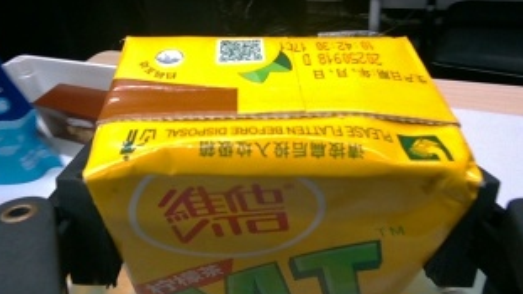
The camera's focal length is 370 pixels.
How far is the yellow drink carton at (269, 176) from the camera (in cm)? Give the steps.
Real size ≈ 6.8 cm
Opposite edges: (83, 176), (483, 176)
Size in the image = 483 - 83 = 400 px
Depth = focal length × real size / size in the image = 370 × 6.8 / 400 = 6.3 cm
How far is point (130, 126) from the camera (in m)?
0.066
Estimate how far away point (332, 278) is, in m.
0.080
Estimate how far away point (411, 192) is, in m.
0.063
